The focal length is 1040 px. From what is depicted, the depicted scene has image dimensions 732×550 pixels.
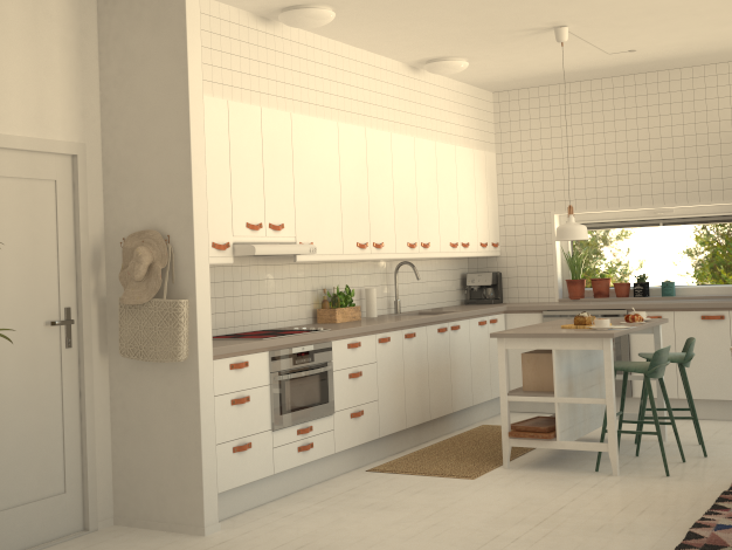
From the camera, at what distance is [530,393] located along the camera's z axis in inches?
262

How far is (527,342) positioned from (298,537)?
7.15 ft

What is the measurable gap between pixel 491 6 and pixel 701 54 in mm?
2700

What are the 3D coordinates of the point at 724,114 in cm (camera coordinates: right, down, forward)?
(298, -134, 876)

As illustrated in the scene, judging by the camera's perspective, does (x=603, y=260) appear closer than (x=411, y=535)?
No

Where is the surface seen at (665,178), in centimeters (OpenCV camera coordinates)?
(256, -83, 900)

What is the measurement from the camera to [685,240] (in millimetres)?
9111

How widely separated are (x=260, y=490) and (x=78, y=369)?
126 cm

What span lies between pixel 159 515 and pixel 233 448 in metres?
0.51

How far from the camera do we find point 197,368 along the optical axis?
5.25 meters

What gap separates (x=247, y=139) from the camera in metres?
6.16

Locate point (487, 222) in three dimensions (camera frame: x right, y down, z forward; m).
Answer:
(1.09, -0.47, 9.46)

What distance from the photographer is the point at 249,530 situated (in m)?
5.33

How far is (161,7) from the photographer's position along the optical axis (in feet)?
17.4

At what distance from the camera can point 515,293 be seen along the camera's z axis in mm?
9675

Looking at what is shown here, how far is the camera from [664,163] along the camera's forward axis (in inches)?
354

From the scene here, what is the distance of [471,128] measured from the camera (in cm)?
925

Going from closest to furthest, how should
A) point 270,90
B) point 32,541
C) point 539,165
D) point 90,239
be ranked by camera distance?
point 32,541 → point 90,239 → point 270,90 → point 539,165

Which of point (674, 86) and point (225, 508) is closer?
point (225, 508)

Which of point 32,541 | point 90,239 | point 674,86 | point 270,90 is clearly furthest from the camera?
point 674,86

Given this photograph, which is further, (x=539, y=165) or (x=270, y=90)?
(x=539, y=165)

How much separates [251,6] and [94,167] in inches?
56.5

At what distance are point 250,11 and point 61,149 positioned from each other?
1609mm
